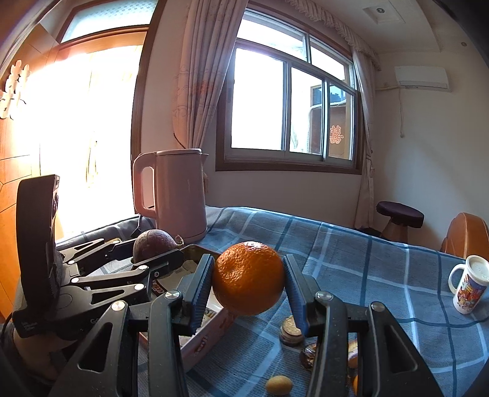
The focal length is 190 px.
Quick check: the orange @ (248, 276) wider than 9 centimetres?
nope

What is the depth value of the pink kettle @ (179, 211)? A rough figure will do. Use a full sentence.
Measured from the camera, the pink kettle @ (179, 211) is 44 centimetres away.

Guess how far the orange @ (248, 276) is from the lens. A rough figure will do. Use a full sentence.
The distance between the lens and the orange @ (248, 276) is 9 centimetres.

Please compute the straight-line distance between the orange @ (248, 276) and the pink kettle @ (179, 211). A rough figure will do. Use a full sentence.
A string stretched from the orange @ (248, 276) to the pink kettle @ (179, 211) would measure 38 centimetres.

